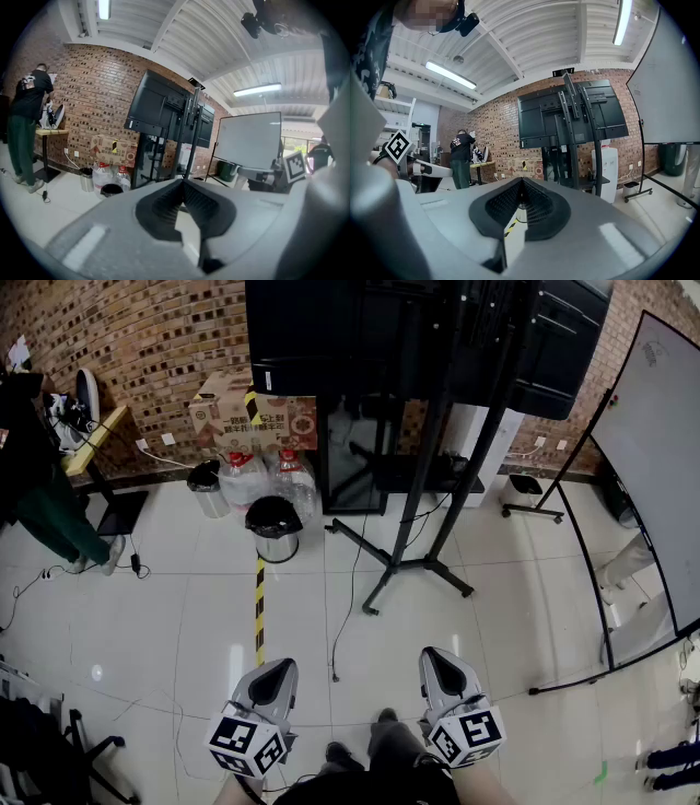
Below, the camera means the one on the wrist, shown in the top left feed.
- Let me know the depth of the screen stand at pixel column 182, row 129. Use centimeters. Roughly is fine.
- roughly 79 centimeters
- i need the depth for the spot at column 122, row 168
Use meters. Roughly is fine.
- roughly 0.89 meters
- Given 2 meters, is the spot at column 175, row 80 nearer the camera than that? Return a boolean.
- true
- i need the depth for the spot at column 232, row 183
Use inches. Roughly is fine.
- roughly 86 inches
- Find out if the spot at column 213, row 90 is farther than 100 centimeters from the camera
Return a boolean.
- true
